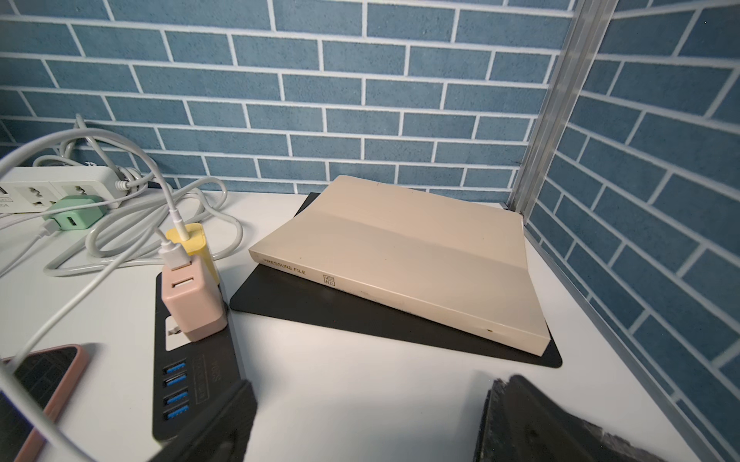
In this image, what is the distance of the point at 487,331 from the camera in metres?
0.234

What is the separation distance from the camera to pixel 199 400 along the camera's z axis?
16.4 centimetres

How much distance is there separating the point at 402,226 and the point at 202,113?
14.83 inches

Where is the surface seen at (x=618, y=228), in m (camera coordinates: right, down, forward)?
(0.305, -0.013, 0.323)

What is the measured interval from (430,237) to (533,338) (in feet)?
0.516

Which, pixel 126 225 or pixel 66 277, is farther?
pixel 126 225

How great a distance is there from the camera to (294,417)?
0.611ft

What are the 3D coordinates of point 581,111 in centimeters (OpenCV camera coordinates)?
(30.3, -17.5, 37.8)

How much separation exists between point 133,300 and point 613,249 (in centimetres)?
55.2

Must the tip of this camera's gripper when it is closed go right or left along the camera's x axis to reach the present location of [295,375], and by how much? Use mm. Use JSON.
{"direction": "left", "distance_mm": 64}

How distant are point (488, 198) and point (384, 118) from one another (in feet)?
0.819

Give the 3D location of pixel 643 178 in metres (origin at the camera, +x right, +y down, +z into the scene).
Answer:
(0.307, -0.065, 0.294)

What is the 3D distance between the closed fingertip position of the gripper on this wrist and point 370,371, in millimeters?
131

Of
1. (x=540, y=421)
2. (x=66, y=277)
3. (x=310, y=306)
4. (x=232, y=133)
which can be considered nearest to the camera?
(x=540, y=421)

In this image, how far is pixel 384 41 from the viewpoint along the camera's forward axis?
1.221 feet

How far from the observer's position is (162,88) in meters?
0.408

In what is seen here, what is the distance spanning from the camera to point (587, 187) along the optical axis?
1.209 feet

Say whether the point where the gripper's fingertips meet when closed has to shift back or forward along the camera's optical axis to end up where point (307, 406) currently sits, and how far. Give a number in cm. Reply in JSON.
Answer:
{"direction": "forward", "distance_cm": 9.7}

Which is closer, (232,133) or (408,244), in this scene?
(408,244)

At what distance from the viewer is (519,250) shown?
13.16 inches

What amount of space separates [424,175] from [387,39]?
0.207 metres

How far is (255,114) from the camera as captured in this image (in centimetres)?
43.1

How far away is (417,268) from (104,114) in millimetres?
557

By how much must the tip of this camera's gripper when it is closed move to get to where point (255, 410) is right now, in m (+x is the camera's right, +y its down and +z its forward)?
(-0.044, 0.008, 0.000)

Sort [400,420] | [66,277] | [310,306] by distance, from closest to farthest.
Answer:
[400,420], [310,306], [66,277]

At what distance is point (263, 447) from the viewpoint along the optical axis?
0.171m

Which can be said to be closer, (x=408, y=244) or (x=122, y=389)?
(x=122, y=389)
